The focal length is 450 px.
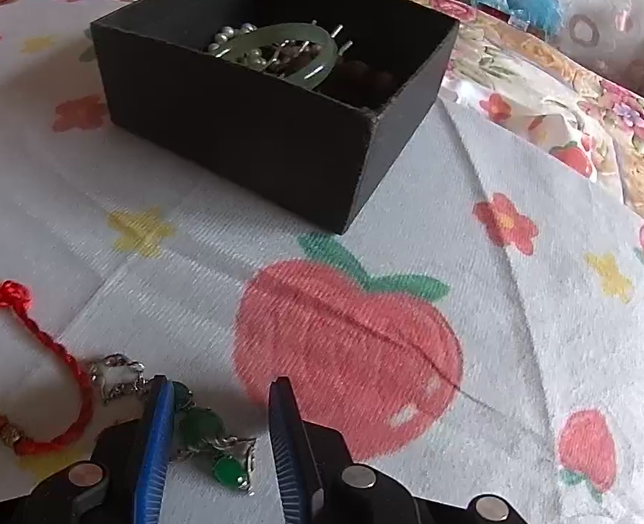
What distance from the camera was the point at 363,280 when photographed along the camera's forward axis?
0.163m

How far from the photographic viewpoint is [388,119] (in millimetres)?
141

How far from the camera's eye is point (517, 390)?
14.7cm

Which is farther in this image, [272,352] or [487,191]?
[487,191]

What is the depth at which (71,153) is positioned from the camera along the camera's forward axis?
17.9 centimetres

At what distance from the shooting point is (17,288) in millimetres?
132

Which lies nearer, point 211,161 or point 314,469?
point 314,469

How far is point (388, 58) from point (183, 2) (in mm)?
111

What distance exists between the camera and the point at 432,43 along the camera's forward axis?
0.680 ft

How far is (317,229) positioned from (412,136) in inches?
3.37

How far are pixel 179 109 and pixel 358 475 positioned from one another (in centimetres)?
14.7

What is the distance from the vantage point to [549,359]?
6.19 inches

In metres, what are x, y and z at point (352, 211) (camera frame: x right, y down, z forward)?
(0.012, -0.018, 0.165)

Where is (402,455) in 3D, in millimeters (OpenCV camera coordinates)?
(27, 58, 127)

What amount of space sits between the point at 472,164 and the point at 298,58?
0.100 metres

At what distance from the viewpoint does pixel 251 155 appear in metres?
0.164

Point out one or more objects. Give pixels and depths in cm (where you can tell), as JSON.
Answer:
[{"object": "green-stone silver bracelet", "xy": [215, 444]}, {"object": "jade bangle", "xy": [282, 52]}, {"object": "strawberry-print cloth", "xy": [367, 300], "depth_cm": 15.8}]

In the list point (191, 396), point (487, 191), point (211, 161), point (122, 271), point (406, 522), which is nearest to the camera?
point (406, 522)
